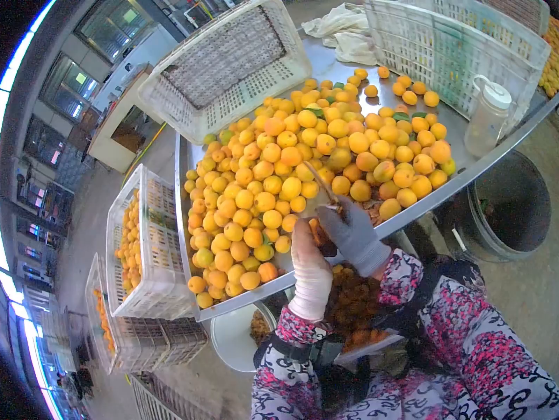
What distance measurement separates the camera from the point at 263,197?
46.9 cm

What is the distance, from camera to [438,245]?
0.608m

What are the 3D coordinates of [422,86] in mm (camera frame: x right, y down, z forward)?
(396, -358, 432)

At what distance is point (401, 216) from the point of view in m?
0.344

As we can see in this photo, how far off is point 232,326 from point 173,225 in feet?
1.409

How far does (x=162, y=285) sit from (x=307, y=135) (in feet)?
1.874

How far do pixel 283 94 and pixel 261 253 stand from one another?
0.571 m

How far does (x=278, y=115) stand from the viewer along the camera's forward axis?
520 mm

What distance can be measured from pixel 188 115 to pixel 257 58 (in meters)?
0.369

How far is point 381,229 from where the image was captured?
0.350 metres

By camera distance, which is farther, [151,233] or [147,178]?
[147,178]

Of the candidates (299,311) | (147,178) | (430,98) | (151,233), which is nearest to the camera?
(299,311)

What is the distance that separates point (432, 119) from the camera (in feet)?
1.275

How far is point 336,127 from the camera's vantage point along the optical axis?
0.424 metres

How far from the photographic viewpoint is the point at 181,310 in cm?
70.2

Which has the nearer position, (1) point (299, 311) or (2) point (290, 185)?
(1) point (299, 311)

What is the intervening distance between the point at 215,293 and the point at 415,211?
48.0cm

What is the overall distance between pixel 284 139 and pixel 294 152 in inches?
1.53

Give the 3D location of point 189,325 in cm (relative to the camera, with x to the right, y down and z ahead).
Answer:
(-46.4, 56.7, 88.9)

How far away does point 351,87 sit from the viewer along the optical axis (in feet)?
1.717

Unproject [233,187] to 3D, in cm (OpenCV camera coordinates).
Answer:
(-11.0, -5.3, 49.9)

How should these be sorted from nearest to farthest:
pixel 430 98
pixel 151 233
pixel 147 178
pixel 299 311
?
1. pixel 299 311
2. pixel 430 98
3. pixel 151 233
4. pixel 147 178
